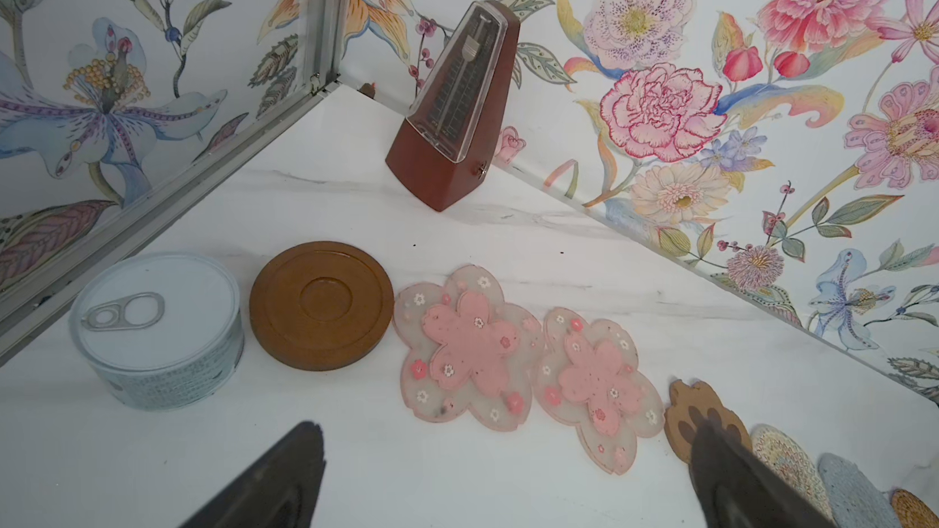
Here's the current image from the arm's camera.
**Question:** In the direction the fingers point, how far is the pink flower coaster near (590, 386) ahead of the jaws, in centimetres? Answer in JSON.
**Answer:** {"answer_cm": 21.7}

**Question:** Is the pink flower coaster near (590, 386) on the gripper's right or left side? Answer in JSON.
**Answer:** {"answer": "right"}

